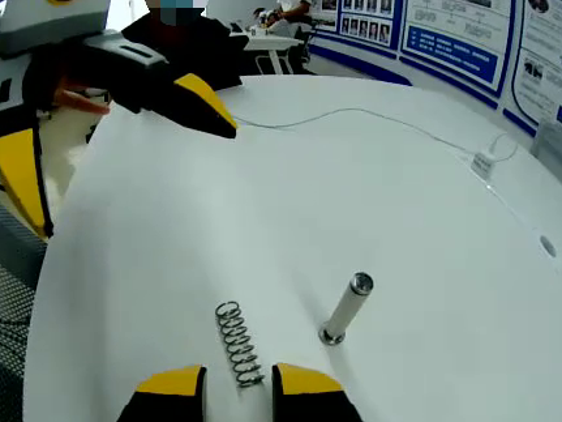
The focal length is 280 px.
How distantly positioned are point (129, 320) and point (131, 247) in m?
0.068

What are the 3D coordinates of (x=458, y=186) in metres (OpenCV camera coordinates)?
(0.250, -0.040, 0.326)

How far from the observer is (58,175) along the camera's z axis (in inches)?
64.00

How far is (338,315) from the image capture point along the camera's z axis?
13.7 cm

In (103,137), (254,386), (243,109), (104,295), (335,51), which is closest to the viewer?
(254,386)

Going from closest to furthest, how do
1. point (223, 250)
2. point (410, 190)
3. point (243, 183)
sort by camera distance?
point (223, 250)
point (243, 183)
point (410, 190)

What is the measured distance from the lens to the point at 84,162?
0.975ft

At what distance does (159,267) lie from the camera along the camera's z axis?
0.604ft

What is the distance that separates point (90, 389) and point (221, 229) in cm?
15.7

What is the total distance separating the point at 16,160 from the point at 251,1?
15.616 ft

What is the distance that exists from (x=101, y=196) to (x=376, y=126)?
1.408ft

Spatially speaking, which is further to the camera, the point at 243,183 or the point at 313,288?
the point at 243,183

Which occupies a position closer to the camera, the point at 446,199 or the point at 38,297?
the point at 38,297

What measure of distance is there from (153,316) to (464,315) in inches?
9.21

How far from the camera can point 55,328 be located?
0.422 ft

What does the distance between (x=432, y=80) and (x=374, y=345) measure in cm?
270.0

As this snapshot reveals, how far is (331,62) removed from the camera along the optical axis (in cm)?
351.6

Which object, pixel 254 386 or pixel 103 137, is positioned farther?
pixel 103 137

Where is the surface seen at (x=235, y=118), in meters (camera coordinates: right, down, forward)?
(-0.068, -0.146, 0.409)

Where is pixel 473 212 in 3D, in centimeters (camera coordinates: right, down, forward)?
(24.5, -0.5, 28.5)

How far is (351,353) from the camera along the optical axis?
14.9 centimetres

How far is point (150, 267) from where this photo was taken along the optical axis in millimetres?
183

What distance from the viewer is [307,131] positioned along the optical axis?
389 mm
